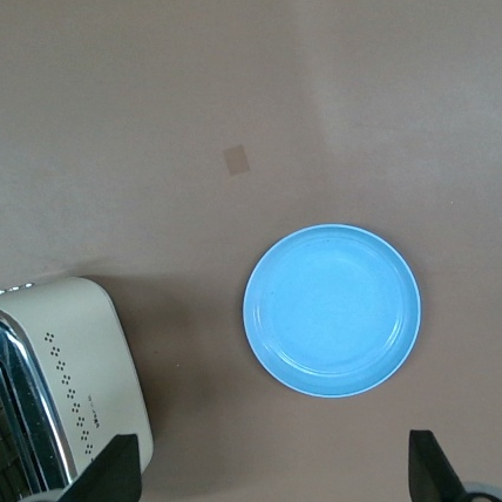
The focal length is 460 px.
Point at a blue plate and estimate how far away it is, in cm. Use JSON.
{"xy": [332, 297], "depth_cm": 52.3}
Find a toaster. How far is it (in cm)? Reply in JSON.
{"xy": [33, 381], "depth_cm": 35.8}
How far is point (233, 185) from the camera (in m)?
0.515
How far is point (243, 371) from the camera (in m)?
0.542
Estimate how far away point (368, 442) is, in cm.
55.4
